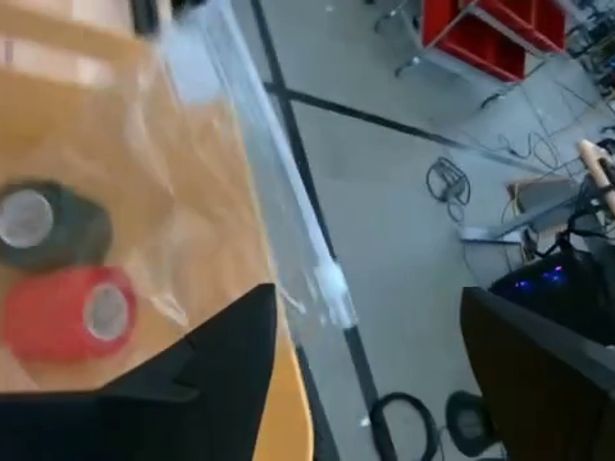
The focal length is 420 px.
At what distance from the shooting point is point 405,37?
2765mm

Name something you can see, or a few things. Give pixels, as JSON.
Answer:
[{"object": "clear plastic zip bag", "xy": [221, 155]}]

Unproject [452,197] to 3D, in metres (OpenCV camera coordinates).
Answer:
(0.844, -0.189, 2.356)

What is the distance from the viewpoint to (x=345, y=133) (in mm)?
2033

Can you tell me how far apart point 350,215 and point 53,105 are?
5.229 feet

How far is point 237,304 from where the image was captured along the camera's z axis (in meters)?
0.092

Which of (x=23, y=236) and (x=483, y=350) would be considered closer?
(x=483, y=350)

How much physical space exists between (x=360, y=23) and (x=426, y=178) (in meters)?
1.112

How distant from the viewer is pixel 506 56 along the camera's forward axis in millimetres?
2831

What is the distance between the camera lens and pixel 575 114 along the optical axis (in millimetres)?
3873

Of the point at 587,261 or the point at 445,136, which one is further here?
the point at 445,136

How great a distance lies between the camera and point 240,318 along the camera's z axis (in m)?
0.084

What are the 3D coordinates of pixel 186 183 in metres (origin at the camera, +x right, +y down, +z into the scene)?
(-0.073, -0.028, 0.257)

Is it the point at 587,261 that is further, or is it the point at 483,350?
the point at 587,261

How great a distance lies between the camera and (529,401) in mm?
72

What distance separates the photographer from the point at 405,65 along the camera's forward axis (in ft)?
8.534

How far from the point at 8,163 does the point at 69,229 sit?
8.4cm

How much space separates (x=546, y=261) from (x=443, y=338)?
816 millimetres
